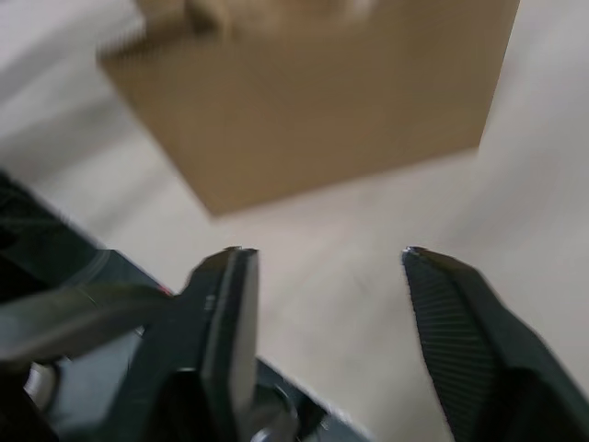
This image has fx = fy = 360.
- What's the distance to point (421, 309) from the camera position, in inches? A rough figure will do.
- roughly 4 in
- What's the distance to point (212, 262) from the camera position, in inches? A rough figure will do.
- roughly 3 in
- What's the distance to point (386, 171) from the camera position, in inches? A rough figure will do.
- roughly 10 in
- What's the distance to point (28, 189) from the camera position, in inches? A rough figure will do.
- roughly 13 in
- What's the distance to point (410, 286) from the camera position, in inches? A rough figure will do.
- roughly 4 in
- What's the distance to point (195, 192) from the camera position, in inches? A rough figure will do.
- roughly 10 in
